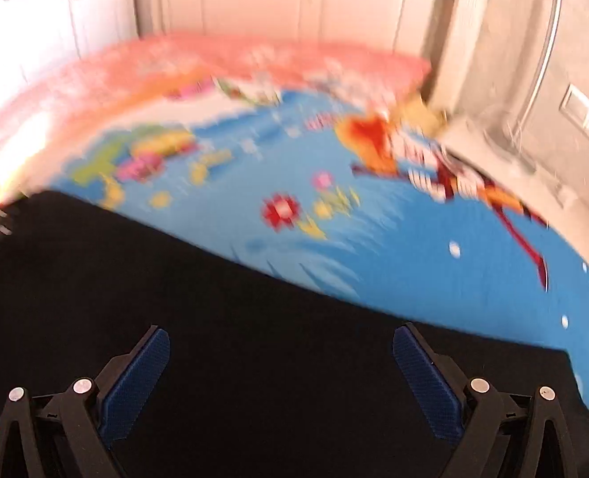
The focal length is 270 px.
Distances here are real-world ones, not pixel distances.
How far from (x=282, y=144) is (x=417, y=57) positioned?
508mm

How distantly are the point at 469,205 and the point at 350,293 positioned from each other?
183mm

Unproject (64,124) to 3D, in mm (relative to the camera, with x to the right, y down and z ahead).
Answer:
(-452, -238, 365)

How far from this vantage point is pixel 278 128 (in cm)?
32.6

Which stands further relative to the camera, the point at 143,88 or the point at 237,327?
the point at 143,88

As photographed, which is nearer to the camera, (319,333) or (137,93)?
(319,333)

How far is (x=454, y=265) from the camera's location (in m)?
0.198

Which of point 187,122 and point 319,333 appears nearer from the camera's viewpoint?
point 319,333

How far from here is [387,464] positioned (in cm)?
9.9

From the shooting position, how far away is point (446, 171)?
0.932ft

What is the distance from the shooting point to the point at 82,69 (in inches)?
26.23

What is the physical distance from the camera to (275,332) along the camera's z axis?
0.488 feet

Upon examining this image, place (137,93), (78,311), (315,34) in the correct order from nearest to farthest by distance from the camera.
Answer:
(78,311) → (137,93) → (315,34)

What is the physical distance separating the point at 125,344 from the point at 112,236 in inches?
3.87

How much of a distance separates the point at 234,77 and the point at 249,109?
0.168 m

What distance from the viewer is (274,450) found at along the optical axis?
4.15 inches

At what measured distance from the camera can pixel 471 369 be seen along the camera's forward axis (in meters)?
0.127

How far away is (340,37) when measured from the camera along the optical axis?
23.77 inches

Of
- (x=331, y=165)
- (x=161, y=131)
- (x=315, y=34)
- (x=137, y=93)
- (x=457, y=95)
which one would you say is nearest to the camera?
(x=331, y=165)

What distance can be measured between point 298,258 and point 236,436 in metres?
0.121

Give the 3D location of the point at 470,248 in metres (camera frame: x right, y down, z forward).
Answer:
(0.159, 0.007, 0.211)

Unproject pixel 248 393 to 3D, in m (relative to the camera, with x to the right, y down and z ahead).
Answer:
(-0.023, 0.080, 0.125)
